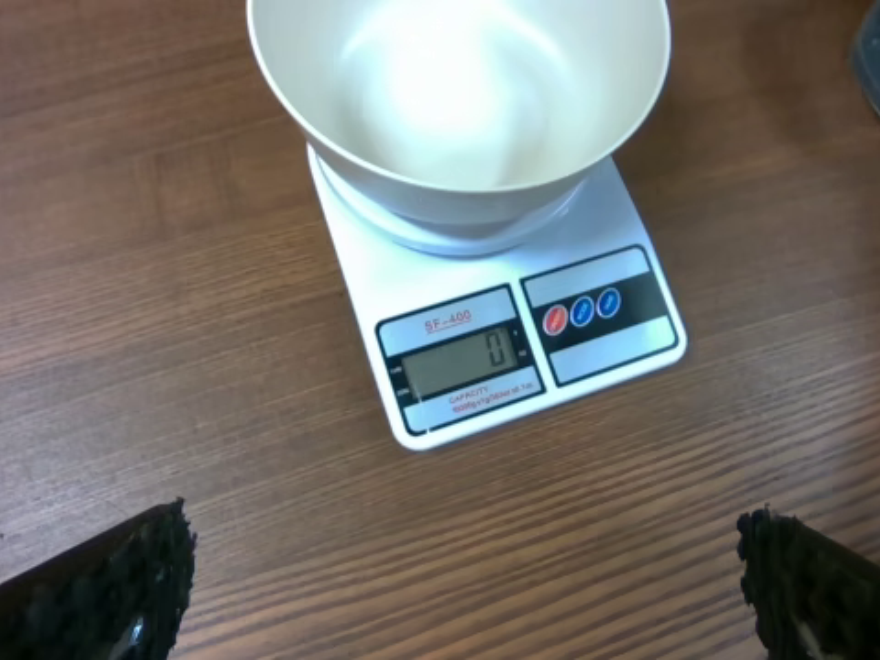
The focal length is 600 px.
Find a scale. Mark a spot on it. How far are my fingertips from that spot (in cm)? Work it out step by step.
Where the fingertips would meet: at (475, 542), depth: about 9.5 cm
Scale: at (519, 314), depth: about 28.6 cm
Forward = object depth - fingertip depth = 28.6 - 9.5 = 19.1 cm
Right of the fingertips: about 1.9 cm
Down from the fingertips: about -4.2 cm
Distance = sqrt(forward^2 + right^2 + down^2) = sqrt(19.1^2 + 1.9^2 + (-4.2)^2) = 19.6 cm
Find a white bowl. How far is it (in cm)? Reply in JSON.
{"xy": [462, 101], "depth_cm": 29.3}
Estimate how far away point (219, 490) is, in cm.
27.0
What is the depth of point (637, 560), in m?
0.280
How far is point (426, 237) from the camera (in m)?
0.274
